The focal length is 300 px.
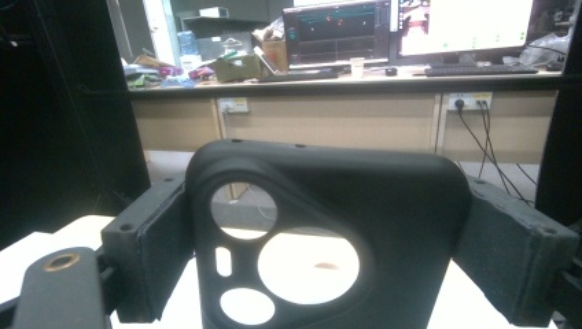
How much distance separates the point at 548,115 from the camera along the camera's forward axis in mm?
1306

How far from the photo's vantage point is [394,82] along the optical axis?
1084mm

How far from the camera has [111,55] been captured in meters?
1.24

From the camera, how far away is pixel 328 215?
0.08 meters

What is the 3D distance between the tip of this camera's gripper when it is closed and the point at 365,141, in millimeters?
1540

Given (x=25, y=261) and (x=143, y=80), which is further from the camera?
(x=143, y=80)

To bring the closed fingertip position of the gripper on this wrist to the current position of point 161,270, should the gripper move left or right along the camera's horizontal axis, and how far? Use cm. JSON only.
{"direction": "left", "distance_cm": 4.1}

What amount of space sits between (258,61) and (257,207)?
0.88m

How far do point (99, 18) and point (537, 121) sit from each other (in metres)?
1.92

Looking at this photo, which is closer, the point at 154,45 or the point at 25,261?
the point at 25,261

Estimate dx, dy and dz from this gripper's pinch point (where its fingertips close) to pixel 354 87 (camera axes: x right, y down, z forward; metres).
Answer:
(0.238, -0.313, 1.033)

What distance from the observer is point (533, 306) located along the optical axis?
67 mm

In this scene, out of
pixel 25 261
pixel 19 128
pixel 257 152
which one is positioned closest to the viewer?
pixel 257 152

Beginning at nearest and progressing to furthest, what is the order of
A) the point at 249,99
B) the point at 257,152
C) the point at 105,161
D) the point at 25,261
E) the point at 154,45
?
the point at 257,152 → the point at 25,261 → the point at 105,161 → the point at 249,99 → the point at 154,45

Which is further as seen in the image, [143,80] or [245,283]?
[143,80]

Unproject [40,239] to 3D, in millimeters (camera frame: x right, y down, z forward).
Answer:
(-445, 130, 525)

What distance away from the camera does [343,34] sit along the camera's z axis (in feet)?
5.71

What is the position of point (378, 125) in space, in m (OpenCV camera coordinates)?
(0.453, -0.211, 1.539)

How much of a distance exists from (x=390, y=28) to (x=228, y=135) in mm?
1112

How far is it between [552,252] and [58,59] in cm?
161.7

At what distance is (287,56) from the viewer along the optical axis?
73.29 inches

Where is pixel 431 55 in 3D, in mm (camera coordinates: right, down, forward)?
(798, -626, 1674)

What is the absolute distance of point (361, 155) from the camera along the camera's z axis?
77mm

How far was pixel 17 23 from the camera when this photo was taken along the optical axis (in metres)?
1.17

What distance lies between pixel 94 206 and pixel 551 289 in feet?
5.93

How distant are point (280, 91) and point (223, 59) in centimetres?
67.4

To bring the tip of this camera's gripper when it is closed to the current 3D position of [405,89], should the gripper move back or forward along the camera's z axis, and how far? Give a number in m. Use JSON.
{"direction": "forward", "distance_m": 0.981}
